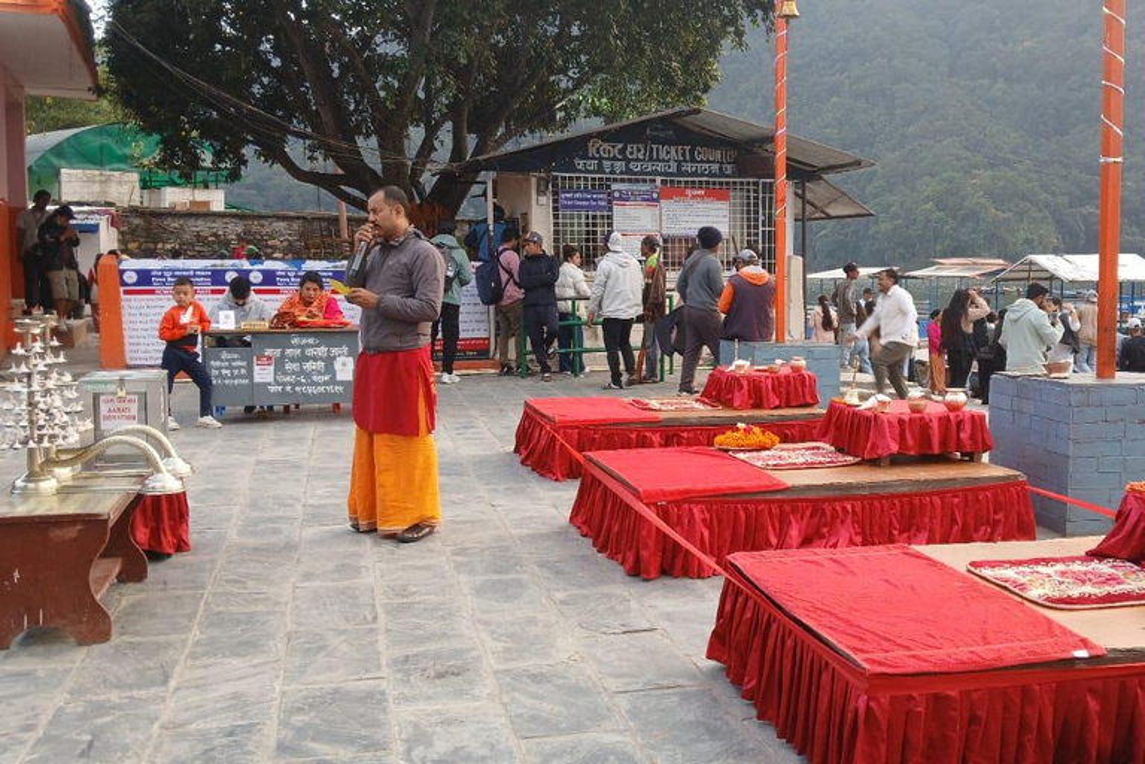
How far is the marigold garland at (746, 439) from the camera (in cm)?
659.0
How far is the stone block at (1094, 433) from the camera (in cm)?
614.8
